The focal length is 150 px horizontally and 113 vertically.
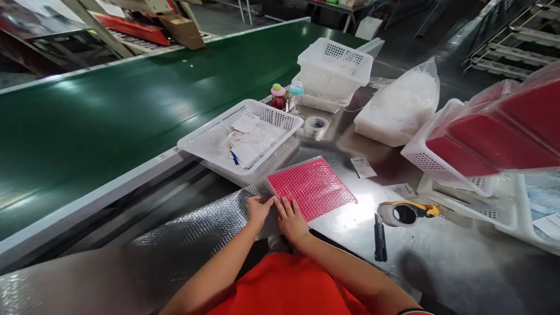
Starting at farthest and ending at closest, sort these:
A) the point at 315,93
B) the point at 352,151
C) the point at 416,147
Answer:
1. the point at 352,151
2. the point at 315,93
3. the point at 416,147

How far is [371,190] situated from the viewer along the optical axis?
1.817ft

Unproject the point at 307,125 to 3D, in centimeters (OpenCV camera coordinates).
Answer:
(14.1, -21.1, 72.6)

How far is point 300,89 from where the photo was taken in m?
0.64

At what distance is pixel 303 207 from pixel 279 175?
0.16 metres

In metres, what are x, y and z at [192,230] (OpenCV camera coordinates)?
(-0.304, 0.346, 0.593)

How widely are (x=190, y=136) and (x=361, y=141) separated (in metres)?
0.77

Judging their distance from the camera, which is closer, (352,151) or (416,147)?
(416,147)

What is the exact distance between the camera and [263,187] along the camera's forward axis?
1.939ft

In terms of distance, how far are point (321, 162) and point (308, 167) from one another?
58 mm

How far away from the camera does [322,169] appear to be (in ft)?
1.69

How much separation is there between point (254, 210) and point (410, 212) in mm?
575

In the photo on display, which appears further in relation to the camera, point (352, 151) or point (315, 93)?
point (352, 151)

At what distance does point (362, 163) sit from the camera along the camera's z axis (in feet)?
2.02

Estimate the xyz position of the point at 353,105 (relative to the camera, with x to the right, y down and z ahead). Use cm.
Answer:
(44.7, -42.2, 83.2)

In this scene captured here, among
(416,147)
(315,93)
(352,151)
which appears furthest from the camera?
(352,151)

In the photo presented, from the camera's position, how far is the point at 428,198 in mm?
529

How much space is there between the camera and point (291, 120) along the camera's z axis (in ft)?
2.19

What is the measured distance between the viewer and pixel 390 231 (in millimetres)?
466

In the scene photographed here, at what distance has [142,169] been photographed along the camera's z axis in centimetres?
59.7

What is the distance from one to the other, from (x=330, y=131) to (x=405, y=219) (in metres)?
0.76

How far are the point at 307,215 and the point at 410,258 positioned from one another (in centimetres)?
41.1
